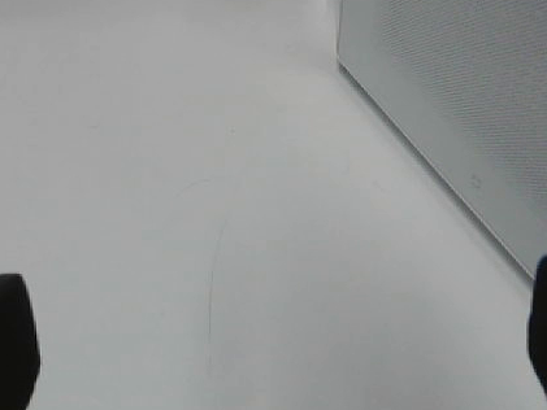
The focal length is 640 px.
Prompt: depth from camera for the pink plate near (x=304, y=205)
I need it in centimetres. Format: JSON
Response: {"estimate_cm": null}

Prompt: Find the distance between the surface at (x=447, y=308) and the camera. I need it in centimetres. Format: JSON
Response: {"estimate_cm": 40.9}

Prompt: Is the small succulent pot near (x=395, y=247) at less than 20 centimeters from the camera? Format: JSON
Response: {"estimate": null}

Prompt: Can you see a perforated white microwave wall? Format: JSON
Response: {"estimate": true}

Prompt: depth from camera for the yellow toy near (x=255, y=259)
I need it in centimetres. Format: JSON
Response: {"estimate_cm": null}

